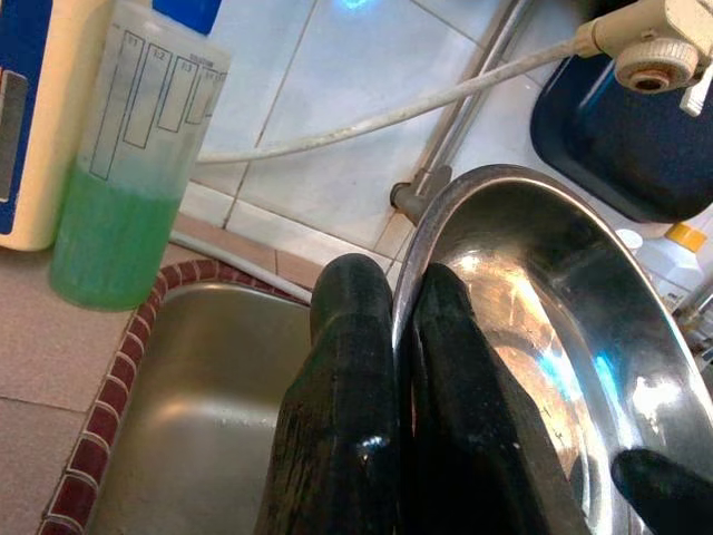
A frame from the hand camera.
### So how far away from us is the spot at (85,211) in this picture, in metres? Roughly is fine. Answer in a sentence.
The spot at (85,211) is at a depth of 0.25 m.

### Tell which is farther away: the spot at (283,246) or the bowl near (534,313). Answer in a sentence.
Of the spot at (283,246) and the bowl near (534,313), the camera is farther from the spot at (283,246).

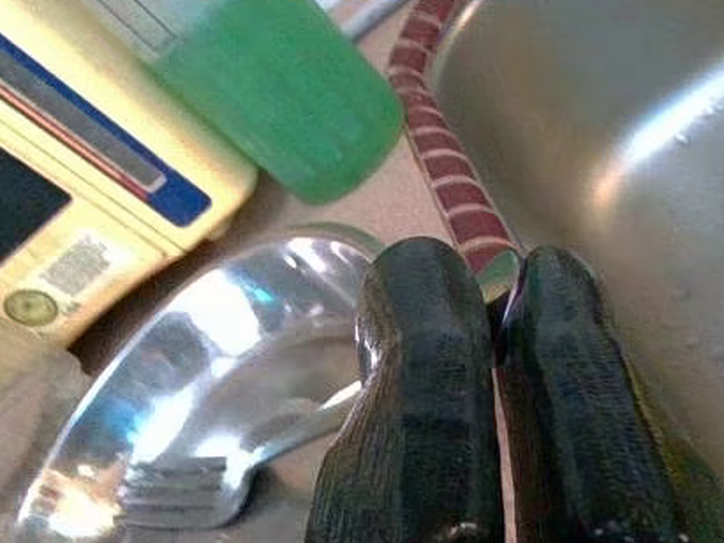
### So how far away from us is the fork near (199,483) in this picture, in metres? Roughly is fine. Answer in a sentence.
The fork near (199,483) is at a depth of 0.23 m.

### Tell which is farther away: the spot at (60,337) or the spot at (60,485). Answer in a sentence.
Of the spot at (60,337) and the spot at (60,485), the camera is farther from the spot at (60,337).

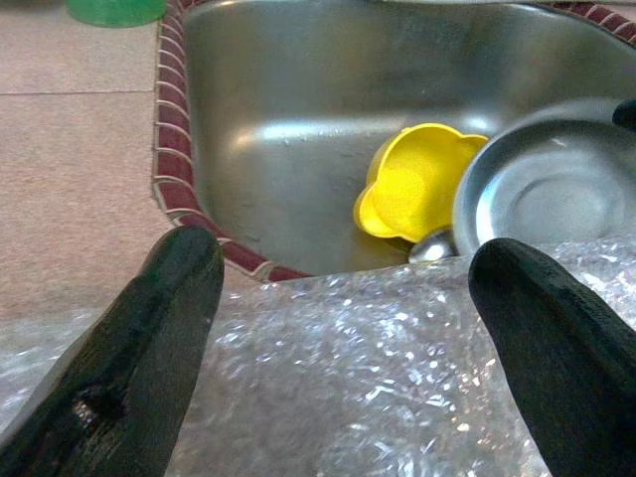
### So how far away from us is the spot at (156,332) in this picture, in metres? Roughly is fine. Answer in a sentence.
The spot at (156,332) is at a depth of 0.07 m.

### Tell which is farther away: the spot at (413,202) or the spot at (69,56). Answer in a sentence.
Of the spot at (413,202) and the spot at (69,56), the camera is farther from the spot at (413,202).

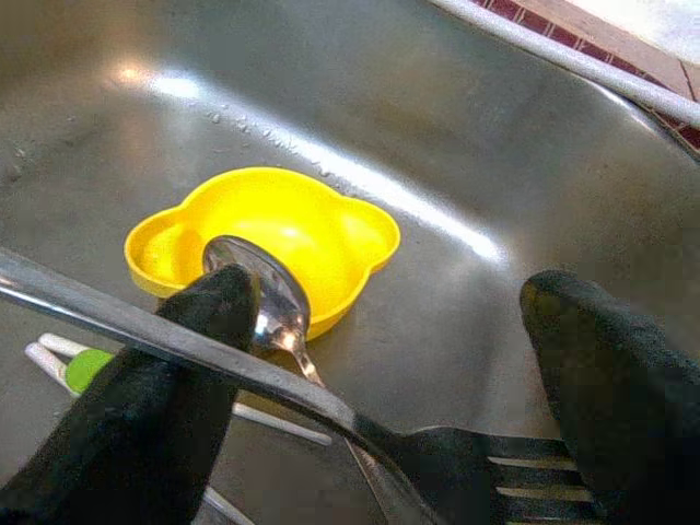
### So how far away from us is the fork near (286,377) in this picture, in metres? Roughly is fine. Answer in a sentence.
The fork near (286,377) is at a depth of 0.06 m.

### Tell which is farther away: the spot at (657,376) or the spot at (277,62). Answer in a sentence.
Of the spot at (657,376) and the spot at (277,62), the camera is farther from the spot at (277,62).

